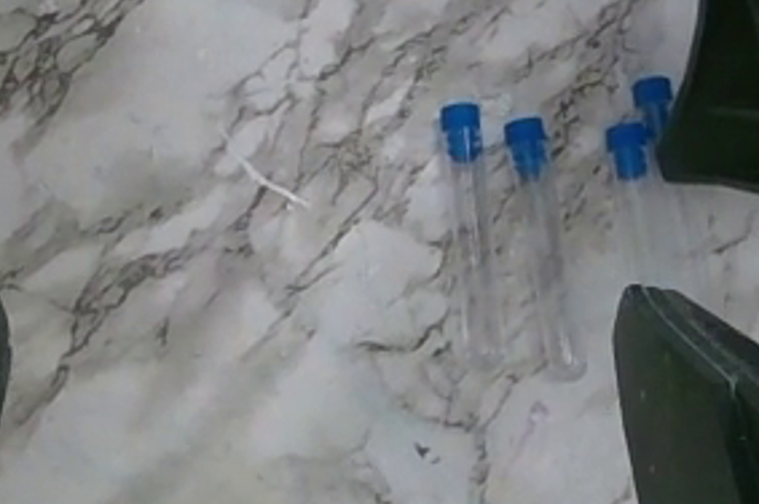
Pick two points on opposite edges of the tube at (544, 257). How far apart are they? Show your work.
True span ≈ 8.4 cm
Edge pixels: (524, 118), (563, 380)
Apparent span = √((563 − 524)² + (380 − 118)²) = 265 px
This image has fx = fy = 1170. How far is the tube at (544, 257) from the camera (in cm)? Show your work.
Distance = focal length × true span / apparent span = 1170 × 8.4 / 265 = 37.1 cm
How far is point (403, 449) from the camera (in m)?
0.350
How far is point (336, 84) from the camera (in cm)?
37.7
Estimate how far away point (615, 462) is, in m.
0.361
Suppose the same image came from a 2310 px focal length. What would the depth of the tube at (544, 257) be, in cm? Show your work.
Distance = focal length × true span / apparent span = 2310 × 8.4 / 265 = 73.2 cm
